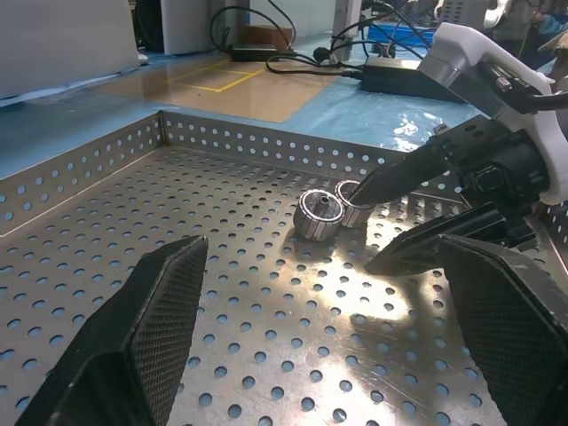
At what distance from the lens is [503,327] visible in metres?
0.072

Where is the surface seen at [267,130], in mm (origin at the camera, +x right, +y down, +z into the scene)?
(-17, -87, 352)

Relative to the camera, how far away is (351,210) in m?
0.265

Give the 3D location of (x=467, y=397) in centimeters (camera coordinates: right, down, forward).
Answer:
(8.6, 8.5, 16.1)

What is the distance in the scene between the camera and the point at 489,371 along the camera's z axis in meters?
0.076

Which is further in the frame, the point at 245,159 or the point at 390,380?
the point at 245,159

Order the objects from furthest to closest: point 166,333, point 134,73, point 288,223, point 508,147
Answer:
point 134,73 → point 288,223 → point 508,147 → point 166,333

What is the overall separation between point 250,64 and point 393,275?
723mm

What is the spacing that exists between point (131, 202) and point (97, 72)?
44.9 cm

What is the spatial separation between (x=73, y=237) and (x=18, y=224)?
0.045 metres

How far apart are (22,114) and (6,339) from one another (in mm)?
406

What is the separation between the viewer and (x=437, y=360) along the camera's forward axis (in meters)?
0.178

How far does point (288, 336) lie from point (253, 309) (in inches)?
1.12

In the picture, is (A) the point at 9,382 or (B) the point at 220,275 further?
(B) the point at 220,275

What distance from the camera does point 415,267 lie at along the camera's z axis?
0.216 meters

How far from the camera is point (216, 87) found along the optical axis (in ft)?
2.030

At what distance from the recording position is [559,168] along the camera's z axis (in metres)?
0.181

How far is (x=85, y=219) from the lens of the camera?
0.872 ft

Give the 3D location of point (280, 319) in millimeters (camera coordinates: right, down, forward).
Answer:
(-2, 59, 197)

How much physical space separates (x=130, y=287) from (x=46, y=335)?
0.151 m

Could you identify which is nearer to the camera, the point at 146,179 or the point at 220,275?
the point at 220,275

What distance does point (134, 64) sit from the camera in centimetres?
68.5

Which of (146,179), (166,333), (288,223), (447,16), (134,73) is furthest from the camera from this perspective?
(447,16)
